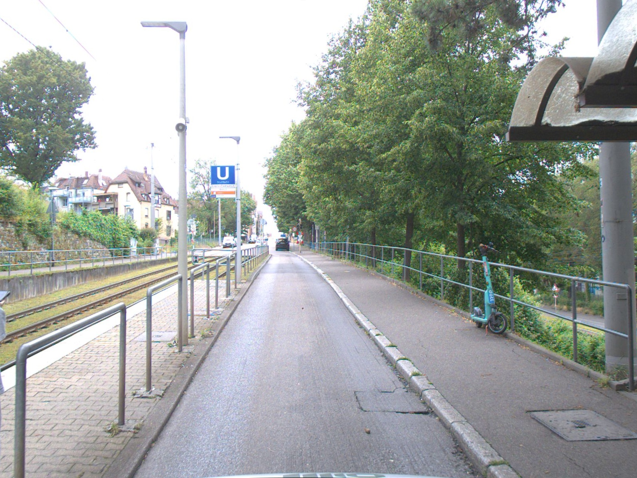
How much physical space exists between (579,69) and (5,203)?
2942 cm

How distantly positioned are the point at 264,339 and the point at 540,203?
26.7 feet

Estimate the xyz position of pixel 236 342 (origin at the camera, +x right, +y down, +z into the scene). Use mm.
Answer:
(-1185, 1421, 9261)

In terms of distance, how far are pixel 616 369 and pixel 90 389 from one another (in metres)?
6.08

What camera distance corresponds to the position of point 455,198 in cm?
1404

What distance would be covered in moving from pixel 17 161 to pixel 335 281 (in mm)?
33797

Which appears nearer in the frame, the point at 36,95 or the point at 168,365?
the point at 168,365

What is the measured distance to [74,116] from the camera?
47.3 meters

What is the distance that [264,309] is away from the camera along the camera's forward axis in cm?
1315

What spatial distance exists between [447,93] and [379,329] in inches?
233

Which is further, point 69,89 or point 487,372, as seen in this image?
point 69,89

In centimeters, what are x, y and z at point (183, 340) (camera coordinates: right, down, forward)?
(-176, 126, 834)

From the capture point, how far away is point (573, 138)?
5940mm

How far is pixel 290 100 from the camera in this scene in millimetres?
23468

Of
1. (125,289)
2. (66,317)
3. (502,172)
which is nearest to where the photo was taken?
(502,172)

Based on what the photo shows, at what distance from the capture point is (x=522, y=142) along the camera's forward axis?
5.90 metres

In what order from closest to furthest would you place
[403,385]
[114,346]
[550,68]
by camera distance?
1. [550,68]
2. [403,385]
3. [114,346]

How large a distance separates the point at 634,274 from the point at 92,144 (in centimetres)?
4676

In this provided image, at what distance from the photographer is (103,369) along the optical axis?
711 cm

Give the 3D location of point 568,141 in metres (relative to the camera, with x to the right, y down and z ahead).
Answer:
(2.29, -0.85, 5.93)

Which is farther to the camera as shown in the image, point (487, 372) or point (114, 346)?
point (114, 346)

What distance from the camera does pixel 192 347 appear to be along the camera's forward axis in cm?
842

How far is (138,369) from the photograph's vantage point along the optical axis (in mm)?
7142
